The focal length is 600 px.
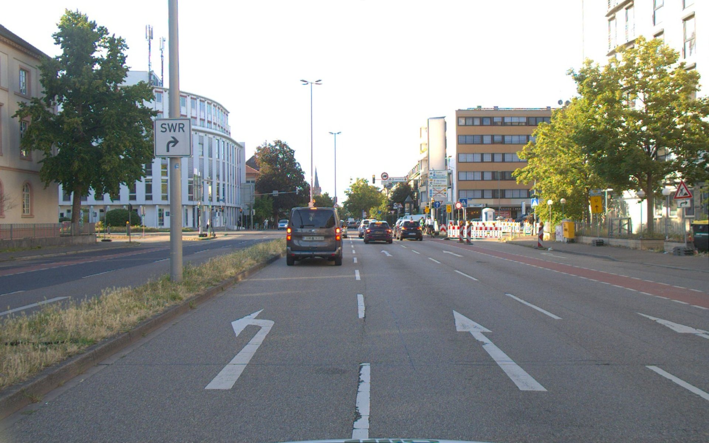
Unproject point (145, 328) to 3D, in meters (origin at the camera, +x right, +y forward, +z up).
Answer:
(-2.85, 7.89, -1.39)

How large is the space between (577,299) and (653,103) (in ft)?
77.0

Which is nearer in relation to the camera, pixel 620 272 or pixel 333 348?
pixel 333 348

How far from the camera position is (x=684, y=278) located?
16154 mm

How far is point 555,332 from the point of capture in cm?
835

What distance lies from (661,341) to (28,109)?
1570 inches

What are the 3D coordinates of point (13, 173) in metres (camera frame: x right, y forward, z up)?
(-22.82, 39.19, 2.78)

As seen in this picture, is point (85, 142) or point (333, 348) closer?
point (333, 348)

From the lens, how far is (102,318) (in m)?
7.69

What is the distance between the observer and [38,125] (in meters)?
37.9

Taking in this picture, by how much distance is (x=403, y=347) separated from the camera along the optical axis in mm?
7364

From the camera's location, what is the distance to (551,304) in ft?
36.5

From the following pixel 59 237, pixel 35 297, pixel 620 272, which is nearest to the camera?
pixel 35 297

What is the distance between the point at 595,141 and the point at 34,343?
29020 mm

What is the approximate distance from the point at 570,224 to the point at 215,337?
32.2 m

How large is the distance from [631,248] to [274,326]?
25.3 metres

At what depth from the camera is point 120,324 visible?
7.60 metres

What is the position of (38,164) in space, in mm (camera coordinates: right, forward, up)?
(-22974, 42567, 3667)

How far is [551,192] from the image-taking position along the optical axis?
4330 centimetres

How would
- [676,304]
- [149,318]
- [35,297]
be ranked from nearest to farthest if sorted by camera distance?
[149,318] → [676,304] → [35,297]

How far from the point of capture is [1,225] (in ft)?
124

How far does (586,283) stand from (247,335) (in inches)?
395

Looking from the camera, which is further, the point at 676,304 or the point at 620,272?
the point at 620,272
